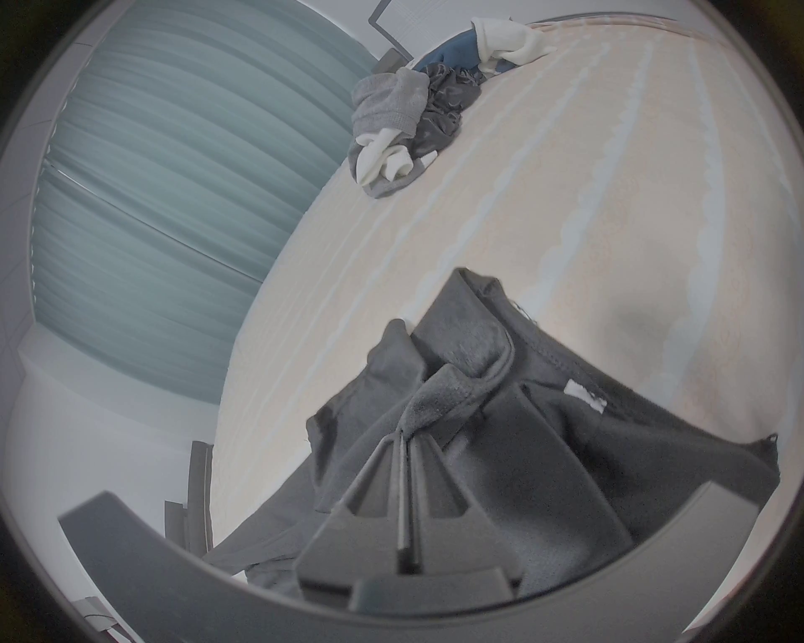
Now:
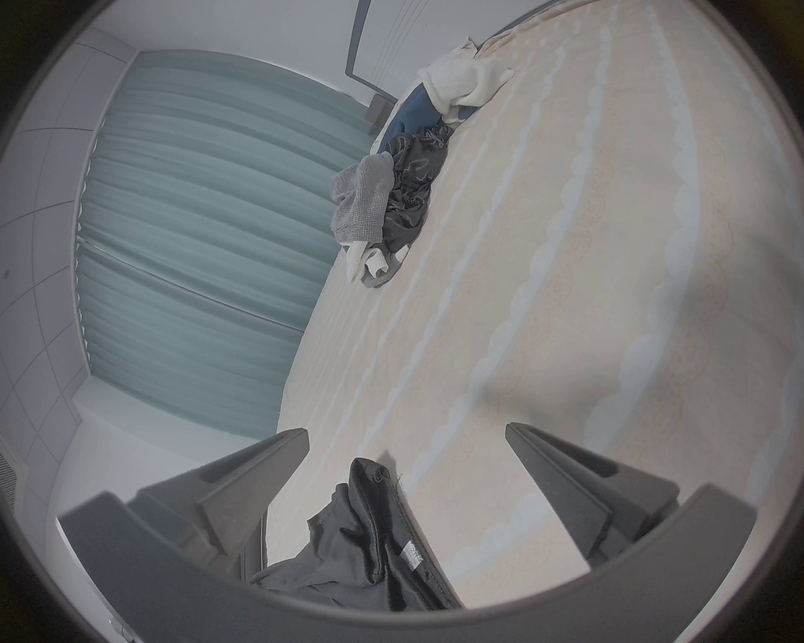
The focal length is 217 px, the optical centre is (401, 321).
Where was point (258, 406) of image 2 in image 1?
[203, 362]
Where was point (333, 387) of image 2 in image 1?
[311, 309]
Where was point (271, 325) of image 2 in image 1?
[227, 271]
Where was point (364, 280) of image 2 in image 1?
[374, 185]
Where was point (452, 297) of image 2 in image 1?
[514, 174]
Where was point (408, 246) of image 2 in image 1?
[438, 153]
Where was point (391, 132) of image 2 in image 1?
[427, 60]
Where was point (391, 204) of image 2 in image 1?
[430, 107]
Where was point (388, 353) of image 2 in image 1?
[415, 241]
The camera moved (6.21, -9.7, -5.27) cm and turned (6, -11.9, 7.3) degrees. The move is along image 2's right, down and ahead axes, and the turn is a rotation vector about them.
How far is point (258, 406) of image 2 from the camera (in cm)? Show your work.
In image 1: (203, 362)
Lens distortion: too large to triangulate
Depth by eye ~ 186.2 cm
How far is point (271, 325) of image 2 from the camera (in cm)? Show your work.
In image 1: (227, 271)
Lens distortion: too large to triangulate
Depth by eye ~ 157.4 cm
